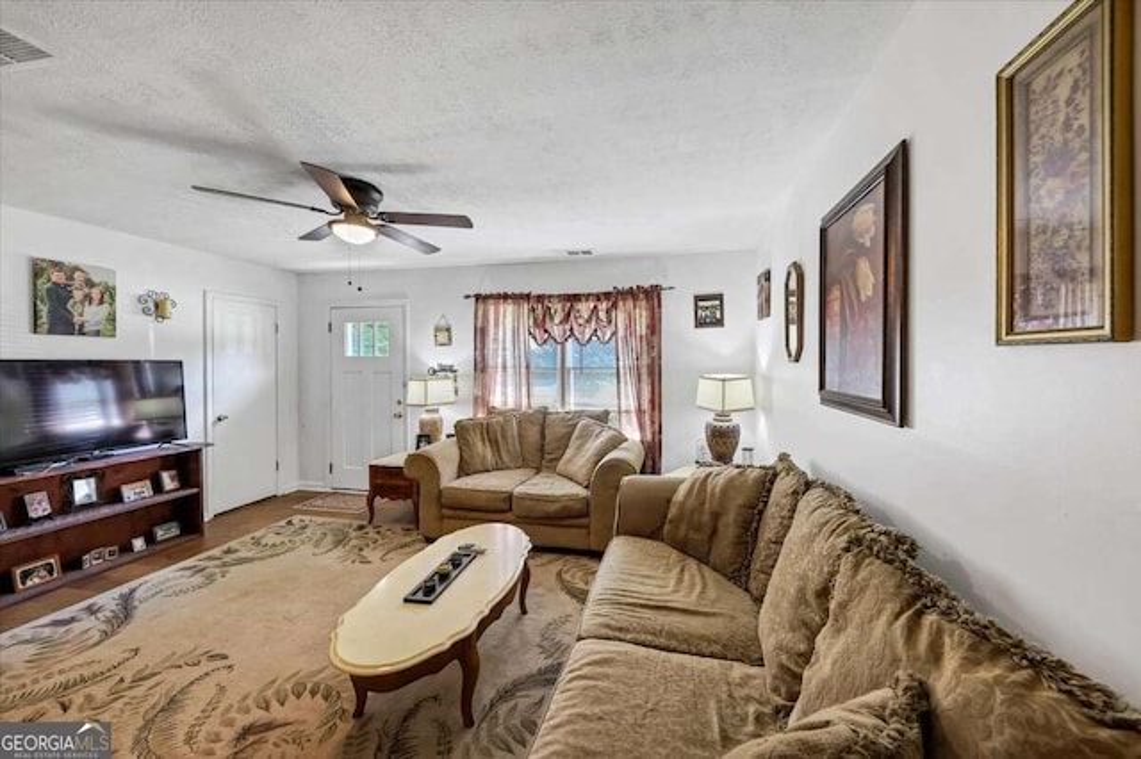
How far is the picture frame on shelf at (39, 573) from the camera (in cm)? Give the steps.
Endpoints: (12, 581), (60, 566)
Physical size: about 30.9 cm
Apparent size = sqrt((60 - 12)^2 + (581 - 566)^2) = 50 px
Focal length: about 480 px
Distance = focal length * physical size / apparent size = 480 * 30.9 / 50 = 296.6 cm
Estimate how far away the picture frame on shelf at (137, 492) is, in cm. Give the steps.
Endpoints: (120, 495), (153, 487)
Physical size: about 24.9 cm
Apparent size = sqrt((153 - 120)^2 + (495 - 487)^2) = 34 px
Distance = focal length * physical size / apparent size = 480 * 24.9 / 34 = 351.5 cm
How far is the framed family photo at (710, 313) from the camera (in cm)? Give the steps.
Endpoints: (708, 293), (708, 328)
Physical size: about 32.0 cm
Apparent size = 328 - 293 = 35 px
Distance = focal length * physical size / apparent size = 480 * 32.0 / 35 = 438.9 cm
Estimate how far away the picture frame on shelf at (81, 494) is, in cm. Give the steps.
Endpoints: (83, 474), (83, 508)
Physical size: about 22.1 cm
Apparent size = 508 - 474 = 34 px
Distance = focal length * physical size / apparent size = 480 * 22.1 / 34 = 312.0 cm
